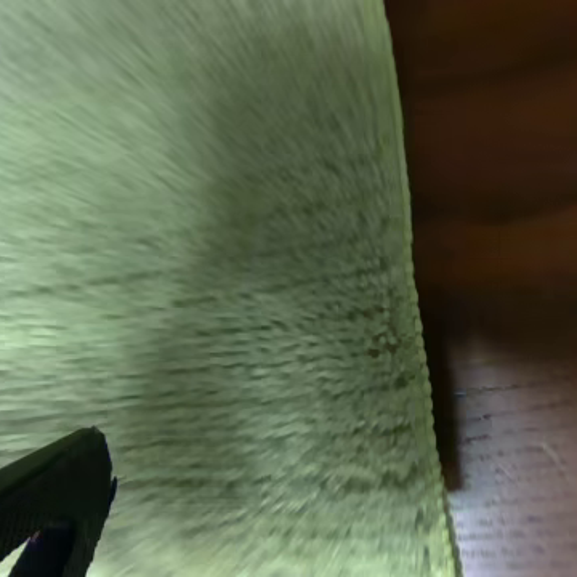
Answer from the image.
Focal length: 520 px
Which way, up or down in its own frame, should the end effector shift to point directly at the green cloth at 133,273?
up

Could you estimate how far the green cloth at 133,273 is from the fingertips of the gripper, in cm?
6.5 cm

